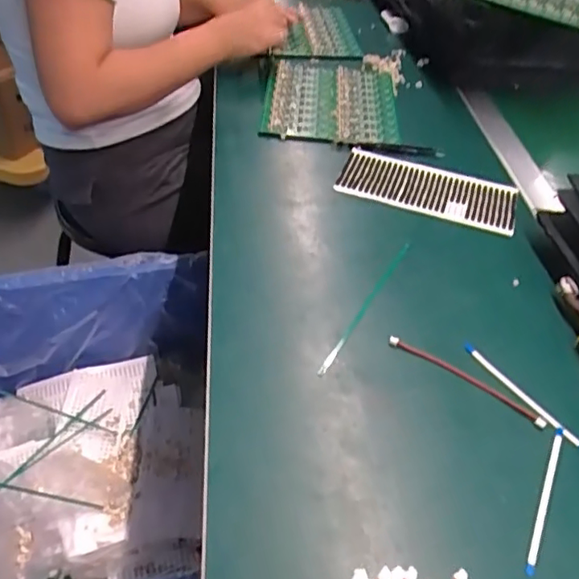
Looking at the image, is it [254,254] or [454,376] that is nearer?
[454,376]

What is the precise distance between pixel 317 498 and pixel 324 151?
419mm

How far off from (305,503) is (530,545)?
0.481 ft

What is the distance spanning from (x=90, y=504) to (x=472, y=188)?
1.831 ft

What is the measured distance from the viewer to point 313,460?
0.396 metres

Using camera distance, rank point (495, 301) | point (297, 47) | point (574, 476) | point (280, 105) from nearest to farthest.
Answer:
point (574, 476), point (495, 301), point (280, 105), point (297, 47)

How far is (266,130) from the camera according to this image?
2.236 ft

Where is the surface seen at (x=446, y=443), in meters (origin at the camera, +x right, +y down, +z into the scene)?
(0.115, 0.112, 0.420)

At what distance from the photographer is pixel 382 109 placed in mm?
741

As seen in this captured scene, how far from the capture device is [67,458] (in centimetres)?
67.5

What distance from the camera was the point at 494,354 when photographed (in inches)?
18.80

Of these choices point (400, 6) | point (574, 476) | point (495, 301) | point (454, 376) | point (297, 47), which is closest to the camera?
point (574, 476)

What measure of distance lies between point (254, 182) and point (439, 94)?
328 mm

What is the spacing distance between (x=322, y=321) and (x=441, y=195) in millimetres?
240

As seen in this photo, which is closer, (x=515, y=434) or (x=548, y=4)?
(x=515, y=434)

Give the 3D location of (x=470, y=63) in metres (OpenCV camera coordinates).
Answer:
(0.242, -0.302, 0.769)

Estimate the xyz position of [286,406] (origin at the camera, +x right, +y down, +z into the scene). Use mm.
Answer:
(-2, 87, 426)

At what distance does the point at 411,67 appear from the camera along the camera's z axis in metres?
0.856

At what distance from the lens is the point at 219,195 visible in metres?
0.617

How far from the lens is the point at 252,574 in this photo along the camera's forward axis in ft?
1.138

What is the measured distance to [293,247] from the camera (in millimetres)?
554

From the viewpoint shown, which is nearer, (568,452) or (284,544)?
(284,544)

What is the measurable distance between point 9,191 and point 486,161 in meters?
1.154
